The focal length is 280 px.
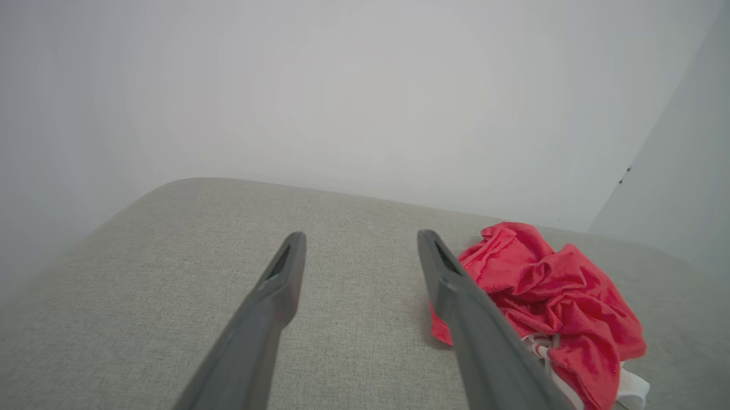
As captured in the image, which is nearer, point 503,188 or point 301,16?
point 301,16

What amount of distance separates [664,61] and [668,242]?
668 millimetres

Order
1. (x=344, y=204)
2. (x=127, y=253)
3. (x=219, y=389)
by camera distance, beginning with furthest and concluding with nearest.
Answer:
(x=344, y=204) > (x=127, y=253) > (x=219, y=389)

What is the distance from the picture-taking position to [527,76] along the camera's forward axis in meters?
0.589

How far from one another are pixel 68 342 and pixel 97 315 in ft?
0.093

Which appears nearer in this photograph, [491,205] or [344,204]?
[344,204]

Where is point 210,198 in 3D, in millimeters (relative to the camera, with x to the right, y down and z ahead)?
(-245, -1, 448)

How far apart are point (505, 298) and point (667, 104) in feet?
2.791

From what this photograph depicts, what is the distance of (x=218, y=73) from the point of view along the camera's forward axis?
56.0 cm

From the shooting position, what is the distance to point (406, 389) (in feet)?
0.741

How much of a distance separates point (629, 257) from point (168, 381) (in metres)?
0.702

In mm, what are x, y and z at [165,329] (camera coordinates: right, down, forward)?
(-173, 115, 240)

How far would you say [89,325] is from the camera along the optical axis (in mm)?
234

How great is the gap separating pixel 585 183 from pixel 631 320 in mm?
593

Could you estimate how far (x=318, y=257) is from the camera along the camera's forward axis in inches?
13.49

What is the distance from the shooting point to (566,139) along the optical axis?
655 mm

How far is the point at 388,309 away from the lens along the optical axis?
11.27 inches

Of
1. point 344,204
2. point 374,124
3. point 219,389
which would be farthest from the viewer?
point 374,124

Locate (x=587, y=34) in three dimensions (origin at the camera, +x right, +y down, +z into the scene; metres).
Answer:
(0.467, -0.343, 0.555)

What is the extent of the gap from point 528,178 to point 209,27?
78.4 centimetres

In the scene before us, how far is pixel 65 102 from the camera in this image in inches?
22.36

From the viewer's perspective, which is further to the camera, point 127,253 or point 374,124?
point 374,124

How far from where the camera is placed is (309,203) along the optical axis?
1.529ft
